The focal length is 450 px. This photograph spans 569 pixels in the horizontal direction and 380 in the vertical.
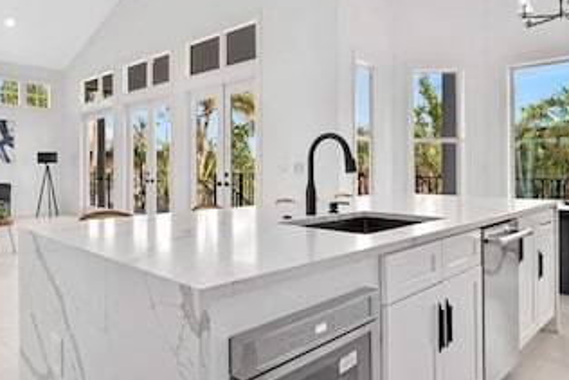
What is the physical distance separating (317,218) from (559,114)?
4885mm

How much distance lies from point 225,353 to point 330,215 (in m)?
1.38

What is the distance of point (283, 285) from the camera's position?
1141 mm

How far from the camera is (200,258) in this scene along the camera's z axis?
1.16 m

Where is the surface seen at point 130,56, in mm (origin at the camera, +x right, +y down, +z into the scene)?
(-2600, -2246, 7093)

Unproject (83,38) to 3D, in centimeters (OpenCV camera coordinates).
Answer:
(-391, -295, 798)

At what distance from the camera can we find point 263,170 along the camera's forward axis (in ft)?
17.6

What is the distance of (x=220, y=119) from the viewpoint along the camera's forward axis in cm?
594

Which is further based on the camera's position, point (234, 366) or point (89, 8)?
point (89, 8)

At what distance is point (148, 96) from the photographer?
687 centimetres

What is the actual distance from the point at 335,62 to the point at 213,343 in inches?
163

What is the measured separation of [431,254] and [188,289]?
1.12 meters

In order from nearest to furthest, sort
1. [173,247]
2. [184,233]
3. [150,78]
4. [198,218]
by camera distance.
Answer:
[173,247] < [184,233] < [198,218] < [150,78]

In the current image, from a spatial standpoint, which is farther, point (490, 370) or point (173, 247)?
point (490, 370)

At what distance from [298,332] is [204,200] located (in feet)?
17.5

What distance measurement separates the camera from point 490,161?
6233mm

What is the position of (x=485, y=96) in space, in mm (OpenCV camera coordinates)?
(2315, -1167, 6180)

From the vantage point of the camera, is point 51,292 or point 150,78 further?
point 150,78

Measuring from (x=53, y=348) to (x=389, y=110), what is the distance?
200 inches

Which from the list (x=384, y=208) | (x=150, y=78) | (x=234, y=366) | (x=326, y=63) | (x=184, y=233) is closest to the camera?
(x=234, y=366)

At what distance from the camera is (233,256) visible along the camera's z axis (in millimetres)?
1194

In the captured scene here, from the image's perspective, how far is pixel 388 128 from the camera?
5799mm

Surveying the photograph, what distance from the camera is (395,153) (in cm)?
595
